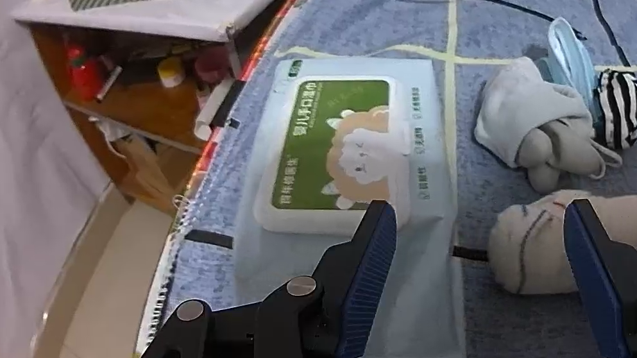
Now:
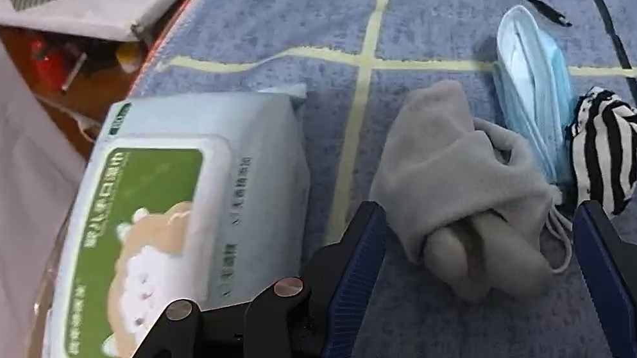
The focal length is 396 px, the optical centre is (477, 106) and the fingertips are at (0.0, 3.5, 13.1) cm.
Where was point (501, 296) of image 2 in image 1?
[569, 177]
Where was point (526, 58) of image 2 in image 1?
[564, 52]
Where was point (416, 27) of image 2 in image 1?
[480, 37]
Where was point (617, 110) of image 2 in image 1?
[625, 76]
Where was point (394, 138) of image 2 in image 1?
[491, 90]
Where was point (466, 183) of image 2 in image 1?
[546, 104]
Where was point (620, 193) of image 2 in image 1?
[631, 124]
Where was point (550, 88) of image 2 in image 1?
[582, 67]
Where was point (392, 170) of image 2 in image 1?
[493, 106]
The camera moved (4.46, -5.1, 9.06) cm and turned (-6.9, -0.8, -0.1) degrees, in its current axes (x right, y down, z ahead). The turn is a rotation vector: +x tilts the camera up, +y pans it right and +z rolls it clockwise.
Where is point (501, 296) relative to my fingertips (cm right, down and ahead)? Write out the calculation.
In image 1: (569, 177)
Lens distortion: too large to triangulate
Depth ≈ 14.0 cm
Right of the camera ≈ 0.9 cm
Down from the camera ≈ 7.3 cm
From the fingertips = (right, down, depth) - fingertips = (0.9, 7.3, 14.0) - (0.0, 3.5, 13.1) = (0.9, 3.8, 0.9) cm
Is that point where the fingertips would close? no
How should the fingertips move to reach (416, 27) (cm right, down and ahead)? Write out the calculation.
In image 1: (480, 37)
Lens distortion: small
Without the rotation = (480, 37) rotated by (6.9, 0.8, 0.1) degrees = (486, -13)
Parallax in x = 486 - 416 = 70 px
Pixels from centre = 486 - 477 = 9 px
Depth = (focal length * move right - pixels from centre * move ahead) / parallax = (396 * 4.46 - 9 * 9.06) / 70 = (1766.16 - 81.54) / 70 = 1684.62 / 70 = 24.1 cm
Right of the camera = (x - centre x) * depth / focal length = (416 - 477) * 24.1 / 396 = -3.7 cm
Down from the camera = (y - centre y) * depth / focal length = (27 - 106) * 24.1 / 396 = -4.8 cm
From the fingertips = (right, down, depth) - fingertips = (-3.7, -4.8, 24.1) - (0.0, 3.5, 13.1) = (-3.7, -8.3, 11.0) cm
Is that point where the fingertips would close? no
